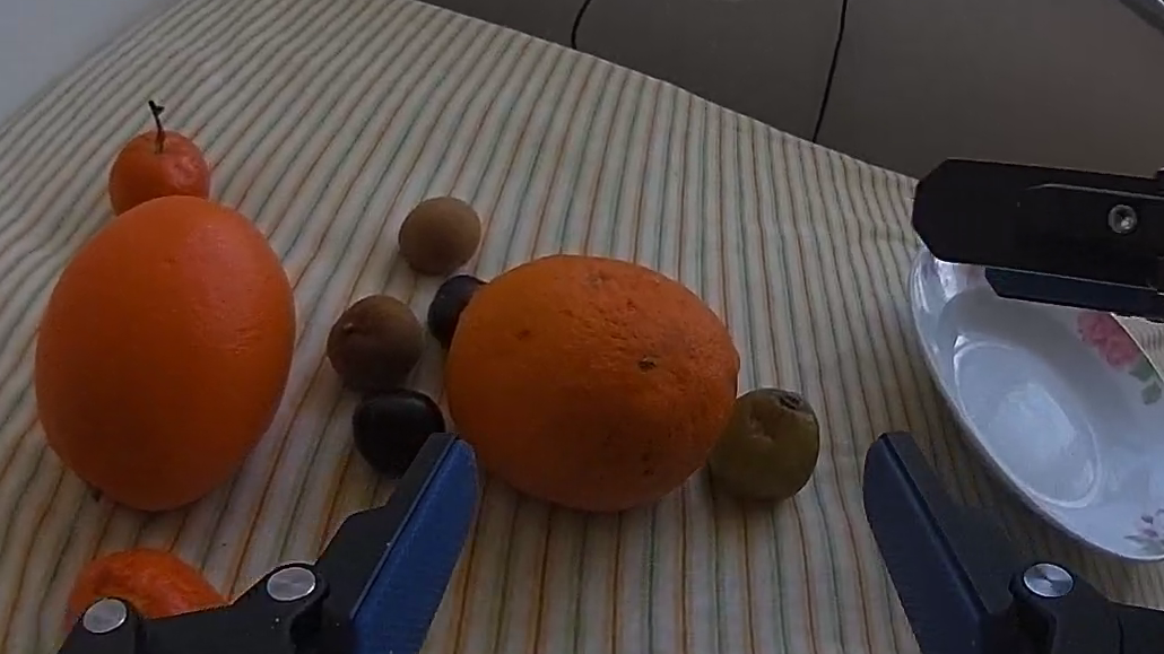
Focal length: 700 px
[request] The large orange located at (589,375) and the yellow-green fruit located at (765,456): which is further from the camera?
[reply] The yellow-green fruit.
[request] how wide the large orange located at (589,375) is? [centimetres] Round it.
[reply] 7 centimetres.
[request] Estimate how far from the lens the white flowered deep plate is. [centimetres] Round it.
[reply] 29 centimetres.
